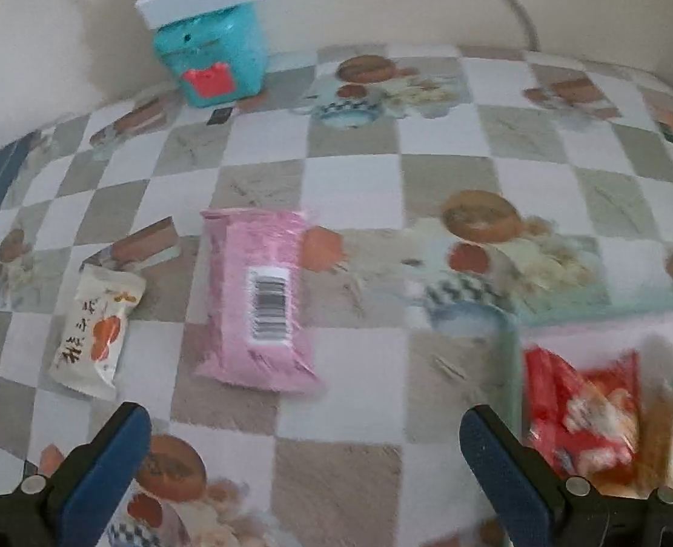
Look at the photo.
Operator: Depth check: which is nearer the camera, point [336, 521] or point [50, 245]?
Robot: Point [336, 521]
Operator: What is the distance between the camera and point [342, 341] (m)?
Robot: About 0.198 meters
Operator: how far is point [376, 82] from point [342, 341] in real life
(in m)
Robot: About 0.221 meters
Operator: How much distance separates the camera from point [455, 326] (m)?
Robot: About 0.193 meters
